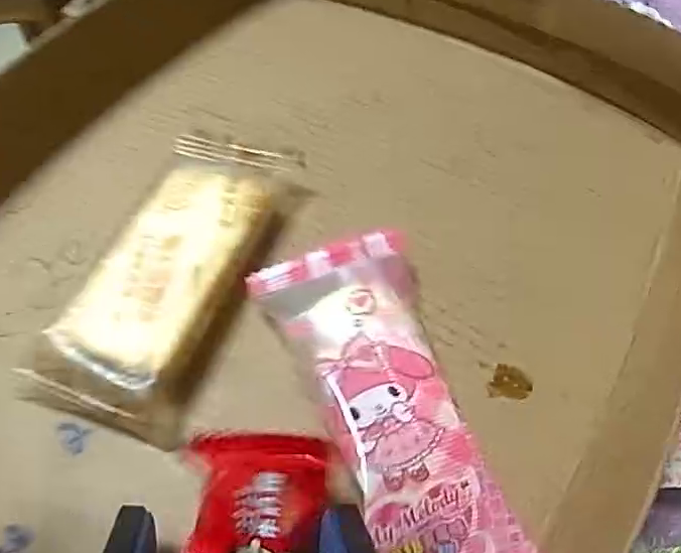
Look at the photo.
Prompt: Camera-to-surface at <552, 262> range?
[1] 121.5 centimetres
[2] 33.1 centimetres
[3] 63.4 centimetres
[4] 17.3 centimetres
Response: 4

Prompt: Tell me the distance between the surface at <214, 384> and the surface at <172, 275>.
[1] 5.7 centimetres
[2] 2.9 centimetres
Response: 2

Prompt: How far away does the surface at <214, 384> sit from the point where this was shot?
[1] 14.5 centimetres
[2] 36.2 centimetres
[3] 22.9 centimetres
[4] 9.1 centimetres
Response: 1

